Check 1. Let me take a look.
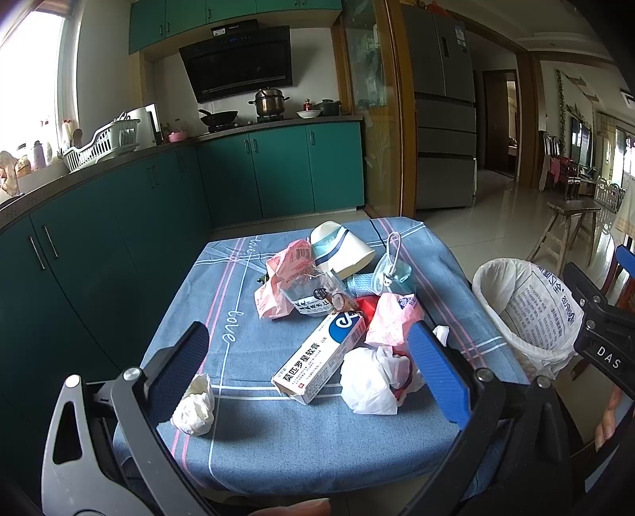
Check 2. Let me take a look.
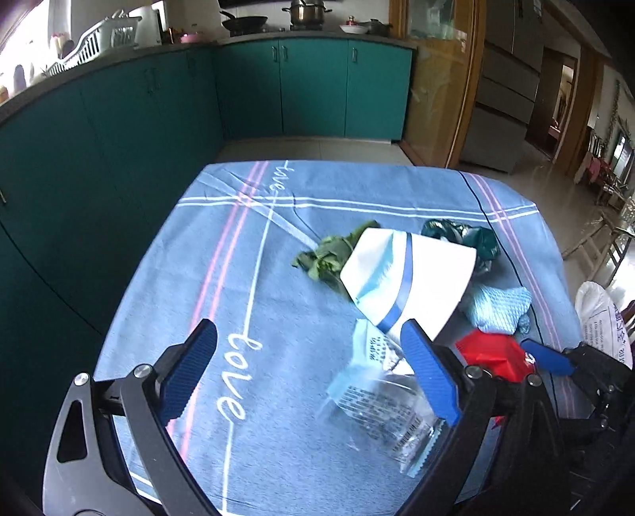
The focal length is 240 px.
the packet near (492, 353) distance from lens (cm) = 12
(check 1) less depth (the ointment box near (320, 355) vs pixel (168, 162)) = ointment box near (320, 355)
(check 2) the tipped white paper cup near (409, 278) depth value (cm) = 16
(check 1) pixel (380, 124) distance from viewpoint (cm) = 136
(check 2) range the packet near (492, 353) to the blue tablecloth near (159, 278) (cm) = 29
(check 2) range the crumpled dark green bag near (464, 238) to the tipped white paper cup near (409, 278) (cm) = 8
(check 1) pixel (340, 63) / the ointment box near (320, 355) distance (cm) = 239
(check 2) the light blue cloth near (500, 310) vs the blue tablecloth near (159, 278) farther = blue tablecloth
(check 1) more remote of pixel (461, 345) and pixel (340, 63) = pixel (340, 63)
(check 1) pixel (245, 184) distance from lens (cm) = 177
